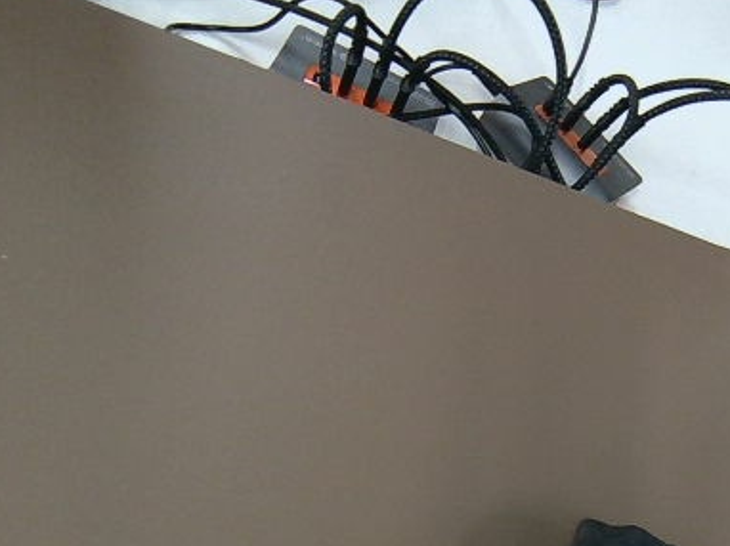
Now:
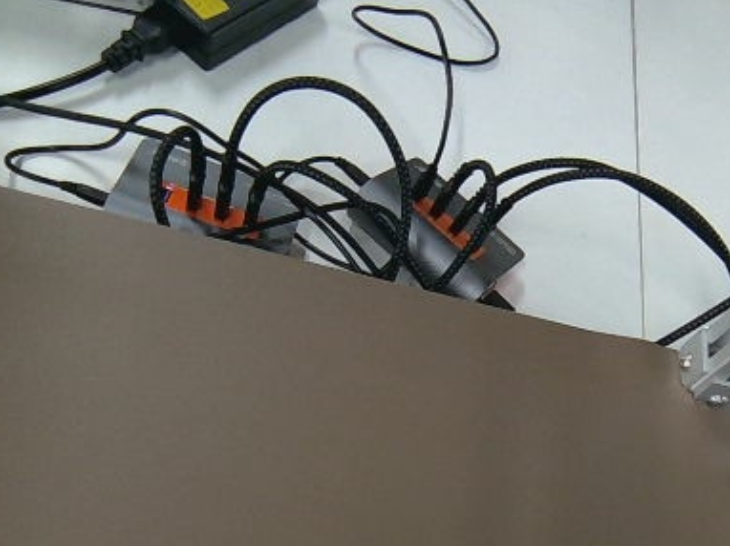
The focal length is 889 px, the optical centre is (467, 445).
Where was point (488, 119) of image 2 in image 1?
[609, 50]
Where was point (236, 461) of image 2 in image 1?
[394, 319]
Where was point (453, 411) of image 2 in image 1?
[591, 301]
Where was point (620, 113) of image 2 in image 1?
out of view
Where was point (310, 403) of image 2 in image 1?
[462, 277]
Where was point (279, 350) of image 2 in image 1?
[435, 224]
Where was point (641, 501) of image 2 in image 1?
out of view
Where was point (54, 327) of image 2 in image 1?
[233, 175]
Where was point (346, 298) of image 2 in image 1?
[497, 185]
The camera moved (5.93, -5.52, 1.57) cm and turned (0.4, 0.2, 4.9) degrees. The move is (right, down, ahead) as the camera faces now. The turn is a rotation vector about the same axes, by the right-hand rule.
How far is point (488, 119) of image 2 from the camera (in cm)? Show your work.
In image 1: (609, 50)
Lens distortion: small
With the camera's turn undone = (609, 50) rotated by (-0.4, -0.2, -4.9) degrees = (572, 47)
Shift in x = 572 − 488 = 84 px
Pixels from centre = 572 − 467 = 105 px
Depth = (focal length × move right − pixels from centre × move ahead) ÷ shift = (889 × 5.93 − 105 × 1.57) ÷ 84 = (5271.77 − 164.85) ÷ 84 = 5106.92 ÷ 84 = 60.8 cm
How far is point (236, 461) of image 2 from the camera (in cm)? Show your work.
In image 1: (394, 319)
Lens distortion: small
With the camera's turn undone = (394, 319) rotated by (-0.4, -0.2, -4.9) degrees = (381, 332)
Shift in x = 381 − 236 = 145 px
Pixels from centre = 381 − 467 = -86 px
Depth = (focal length × move right − pixels from centre × move ahead) ÷ shift = (889 × 5.93 − (-86) × 1.57) ÷ 145 = (5271.77 − (-135.02)) ÷ 145 = 5406.79 ÷ 145 = 37.3 cm
